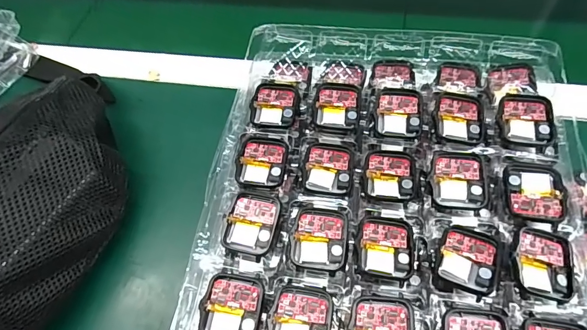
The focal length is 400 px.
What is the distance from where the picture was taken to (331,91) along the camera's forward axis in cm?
32.9

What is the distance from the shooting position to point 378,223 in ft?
0.912

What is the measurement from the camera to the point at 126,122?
1.350 feet

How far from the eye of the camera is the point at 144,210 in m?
0.365

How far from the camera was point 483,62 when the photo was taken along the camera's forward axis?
1.124 feet

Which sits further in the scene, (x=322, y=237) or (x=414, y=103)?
(x=414, y=103)

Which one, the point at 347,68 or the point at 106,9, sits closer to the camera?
the point at 347,68

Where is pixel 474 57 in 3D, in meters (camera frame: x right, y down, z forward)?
(0.158, -0.094, 0.345)

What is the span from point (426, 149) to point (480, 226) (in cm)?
7.1

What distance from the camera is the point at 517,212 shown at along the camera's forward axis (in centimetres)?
26.9

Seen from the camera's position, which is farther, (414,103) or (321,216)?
(414,103)

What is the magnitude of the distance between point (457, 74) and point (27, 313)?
39.4 cm

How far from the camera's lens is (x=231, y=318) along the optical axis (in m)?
0.254

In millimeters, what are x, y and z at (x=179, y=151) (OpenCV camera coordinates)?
(-116, -14, 403)

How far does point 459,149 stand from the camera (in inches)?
12.20

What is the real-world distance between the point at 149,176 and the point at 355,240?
213 millimetres

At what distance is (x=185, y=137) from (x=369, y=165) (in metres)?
0.208

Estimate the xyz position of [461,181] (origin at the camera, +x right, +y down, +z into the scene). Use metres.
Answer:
(0.121, 0.012, 0.286)

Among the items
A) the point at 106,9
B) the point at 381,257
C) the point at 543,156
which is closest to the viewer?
the point at 381,257

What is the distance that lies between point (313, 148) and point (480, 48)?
17.3cm

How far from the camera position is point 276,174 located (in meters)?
0.303

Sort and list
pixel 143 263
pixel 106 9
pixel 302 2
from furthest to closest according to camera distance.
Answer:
pixel 302 2, pixel 106 9, pixel 143 263

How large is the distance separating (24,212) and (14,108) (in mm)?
91
